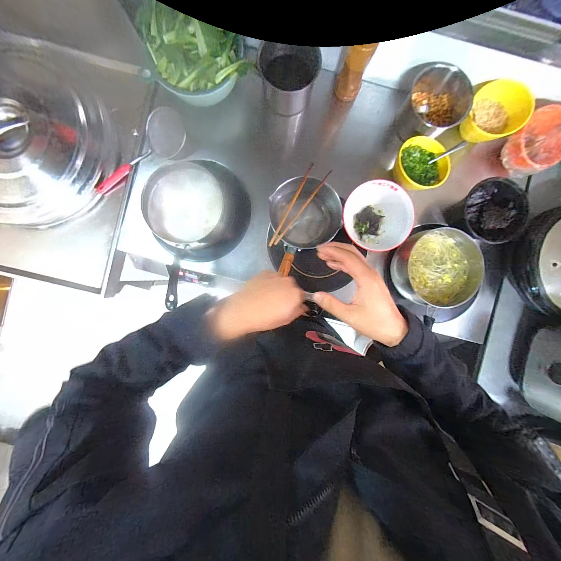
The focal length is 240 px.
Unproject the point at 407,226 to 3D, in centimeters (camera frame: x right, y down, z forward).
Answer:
(31.5, -13.5, 58.8)

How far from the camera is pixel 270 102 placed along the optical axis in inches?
25.28

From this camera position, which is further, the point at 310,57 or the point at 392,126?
the point at 392,126

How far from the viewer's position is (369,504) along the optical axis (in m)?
0.173

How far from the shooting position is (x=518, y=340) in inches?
25.34

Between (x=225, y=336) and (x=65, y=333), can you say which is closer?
(x=225, y=336)

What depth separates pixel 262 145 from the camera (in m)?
0.725

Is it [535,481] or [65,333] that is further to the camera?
[65,333]

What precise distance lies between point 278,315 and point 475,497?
24.7cm

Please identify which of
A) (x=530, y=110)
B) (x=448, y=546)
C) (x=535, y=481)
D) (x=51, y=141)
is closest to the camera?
(x=448, y=546)

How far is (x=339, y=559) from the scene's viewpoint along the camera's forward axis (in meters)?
0.142

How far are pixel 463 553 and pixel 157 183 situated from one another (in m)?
0.733

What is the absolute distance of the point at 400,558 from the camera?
0.489 ft

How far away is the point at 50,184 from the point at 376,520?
969 millimetres

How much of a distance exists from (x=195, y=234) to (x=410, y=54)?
93.0cm

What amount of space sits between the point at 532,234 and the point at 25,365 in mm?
2425

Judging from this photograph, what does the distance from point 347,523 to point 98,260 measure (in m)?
0.793

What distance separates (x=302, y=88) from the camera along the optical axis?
23.78 inches

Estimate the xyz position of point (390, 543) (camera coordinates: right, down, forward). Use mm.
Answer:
(72, 173, 155)

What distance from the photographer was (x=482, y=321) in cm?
69.2

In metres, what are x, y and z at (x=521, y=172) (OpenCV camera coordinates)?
(0.619, -0.277, 0.606)

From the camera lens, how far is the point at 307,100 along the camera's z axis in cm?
64.9

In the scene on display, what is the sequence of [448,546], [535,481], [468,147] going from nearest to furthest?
[448,546], [535,481], [468,147]
